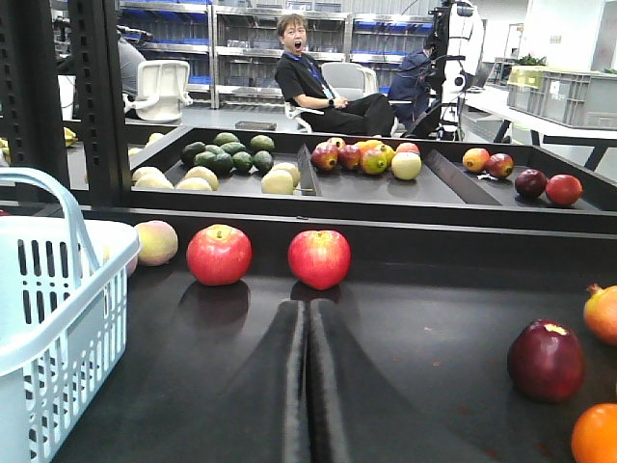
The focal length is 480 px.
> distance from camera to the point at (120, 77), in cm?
about 85.3 cm
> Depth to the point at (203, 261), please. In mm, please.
about 701 mm
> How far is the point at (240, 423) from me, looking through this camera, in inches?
about 2.6 in
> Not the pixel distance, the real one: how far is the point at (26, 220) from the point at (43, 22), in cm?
about 43.4 cm
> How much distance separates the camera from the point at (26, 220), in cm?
about 55.9 cm
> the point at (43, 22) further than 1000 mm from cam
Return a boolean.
false
